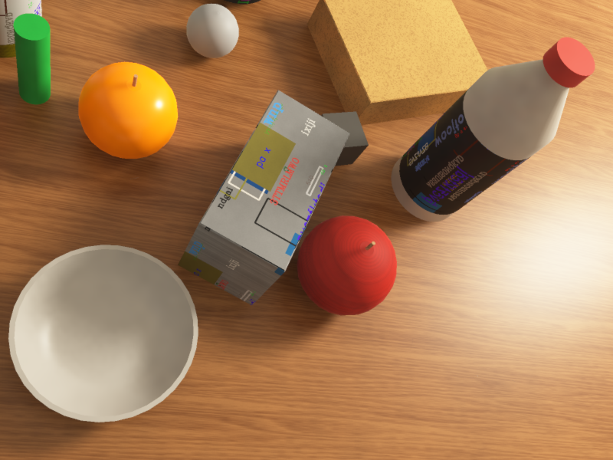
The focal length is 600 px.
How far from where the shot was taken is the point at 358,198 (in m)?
0.512

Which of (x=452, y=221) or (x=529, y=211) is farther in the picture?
(x=529, y=211)

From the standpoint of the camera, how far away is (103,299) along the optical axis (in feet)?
1.309

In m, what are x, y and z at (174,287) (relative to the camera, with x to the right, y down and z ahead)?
(-0.088, 0.038, 0.402)

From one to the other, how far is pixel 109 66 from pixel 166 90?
41mm

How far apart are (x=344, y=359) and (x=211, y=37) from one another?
27.1 centimetres

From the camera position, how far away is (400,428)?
443 millimetres

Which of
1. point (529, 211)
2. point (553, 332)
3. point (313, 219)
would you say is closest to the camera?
point (313, 219)

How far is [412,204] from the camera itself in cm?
51.6

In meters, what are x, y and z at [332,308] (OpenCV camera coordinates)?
(0.018, 0.055, 0.424)

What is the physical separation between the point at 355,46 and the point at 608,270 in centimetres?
32.6

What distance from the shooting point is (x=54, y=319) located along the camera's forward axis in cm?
38.2

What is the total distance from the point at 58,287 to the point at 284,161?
0.547ft

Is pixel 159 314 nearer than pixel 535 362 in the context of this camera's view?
Yes

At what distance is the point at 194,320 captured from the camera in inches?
15.52

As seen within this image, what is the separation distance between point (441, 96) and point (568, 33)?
0.912 ft

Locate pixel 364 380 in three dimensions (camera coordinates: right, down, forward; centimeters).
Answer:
(4.3, 11.2, 44.8)

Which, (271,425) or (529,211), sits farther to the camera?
(529,211)

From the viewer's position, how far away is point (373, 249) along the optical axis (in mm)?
415

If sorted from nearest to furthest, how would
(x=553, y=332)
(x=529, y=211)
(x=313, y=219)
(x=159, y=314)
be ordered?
(x=159, y=314) < (x=313, y=219) < (x=553, y=332) < (x=529, y=211)

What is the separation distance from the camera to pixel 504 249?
0.548 m

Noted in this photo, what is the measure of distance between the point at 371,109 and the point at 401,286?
0.505 ft

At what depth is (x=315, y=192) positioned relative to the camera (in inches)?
16.02
